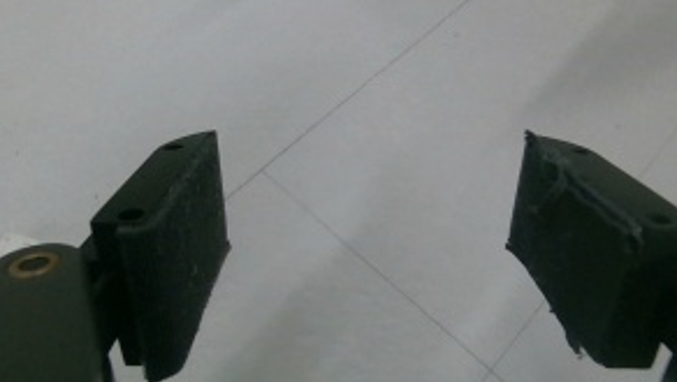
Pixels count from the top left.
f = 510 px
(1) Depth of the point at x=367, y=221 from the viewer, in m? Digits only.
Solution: 0.157
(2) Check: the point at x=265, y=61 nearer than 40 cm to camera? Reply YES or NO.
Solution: YES
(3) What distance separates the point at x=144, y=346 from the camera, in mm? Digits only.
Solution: 82
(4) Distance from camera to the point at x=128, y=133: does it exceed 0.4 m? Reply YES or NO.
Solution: NO
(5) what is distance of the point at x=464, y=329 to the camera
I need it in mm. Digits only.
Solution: 141
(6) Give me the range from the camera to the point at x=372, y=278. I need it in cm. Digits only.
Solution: 14.8
